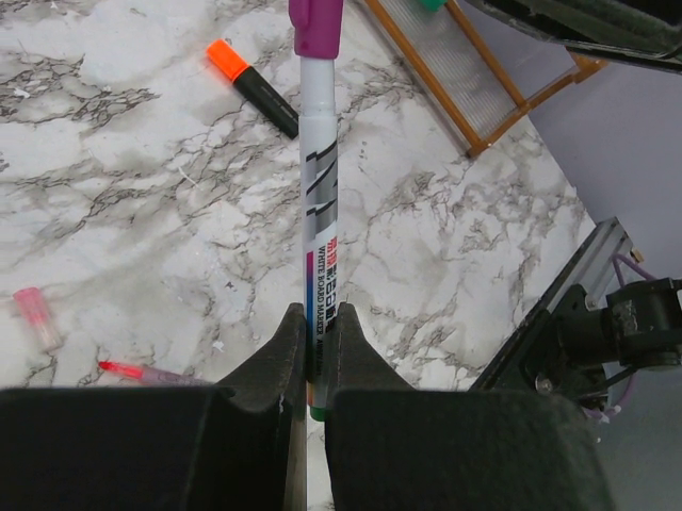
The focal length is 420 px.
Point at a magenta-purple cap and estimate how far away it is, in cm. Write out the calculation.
Pixel: (315, 18)
Edges: (295, 29), (340, 29)
Span in the image = 340 - 295 = 45 px
Physical span: about 1.0 cm
Distance from the camera = focal length * physical span / span in the image = 420 * 1.0 / 45 = 9.3 cm
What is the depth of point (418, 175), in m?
0.487
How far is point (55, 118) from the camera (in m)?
0.295
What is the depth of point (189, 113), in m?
0.353
